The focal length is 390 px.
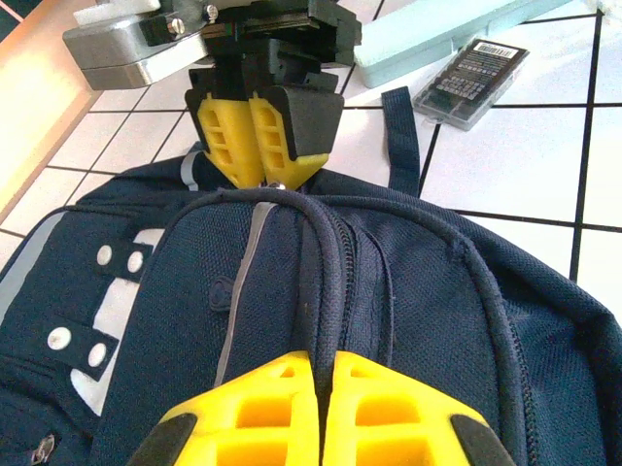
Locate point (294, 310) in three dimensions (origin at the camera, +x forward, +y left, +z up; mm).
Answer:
(106, 4, -21)

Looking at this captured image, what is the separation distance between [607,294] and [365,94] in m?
0.248

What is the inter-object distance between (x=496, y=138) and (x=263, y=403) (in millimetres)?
277

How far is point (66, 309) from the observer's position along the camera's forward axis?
261 mm

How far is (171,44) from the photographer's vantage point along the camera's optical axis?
0.479ft

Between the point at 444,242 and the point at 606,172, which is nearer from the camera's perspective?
the point at 444,242

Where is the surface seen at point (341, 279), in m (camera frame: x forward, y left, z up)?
(0.098, -0.008, -0.011)

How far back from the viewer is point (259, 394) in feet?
0.235

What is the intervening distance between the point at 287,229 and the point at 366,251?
2.5 centimetres

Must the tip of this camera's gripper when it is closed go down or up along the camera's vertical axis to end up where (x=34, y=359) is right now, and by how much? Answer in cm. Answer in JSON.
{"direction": "down", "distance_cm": 4.6}

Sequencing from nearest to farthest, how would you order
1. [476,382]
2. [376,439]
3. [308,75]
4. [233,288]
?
[376,439]
[476,382]
[233,288]
[308,75]

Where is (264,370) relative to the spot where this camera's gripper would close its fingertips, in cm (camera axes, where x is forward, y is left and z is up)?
(-1.3, 1.1, 0.6)

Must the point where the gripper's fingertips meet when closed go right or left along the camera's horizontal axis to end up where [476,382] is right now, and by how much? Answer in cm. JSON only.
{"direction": "right", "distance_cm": 4.3}

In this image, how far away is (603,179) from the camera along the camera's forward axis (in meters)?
0.239

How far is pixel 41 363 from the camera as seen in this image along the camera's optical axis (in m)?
0.241

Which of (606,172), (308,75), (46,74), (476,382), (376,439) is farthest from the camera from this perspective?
(46,74)

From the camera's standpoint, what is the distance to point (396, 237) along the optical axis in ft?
0.431

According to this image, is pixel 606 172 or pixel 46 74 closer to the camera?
pixel 606 172

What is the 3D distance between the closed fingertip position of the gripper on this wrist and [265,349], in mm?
22

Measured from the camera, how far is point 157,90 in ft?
1.672

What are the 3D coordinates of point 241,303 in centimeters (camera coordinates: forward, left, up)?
(12.0, 2.1, -2.1)

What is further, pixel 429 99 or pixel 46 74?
pixel 46 74

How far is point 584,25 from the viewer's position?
1.002 ft

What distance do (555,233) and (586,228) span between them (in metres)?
0.017

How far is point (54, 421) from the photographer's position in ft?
0.719

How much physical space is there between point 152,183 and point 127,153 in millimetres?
169
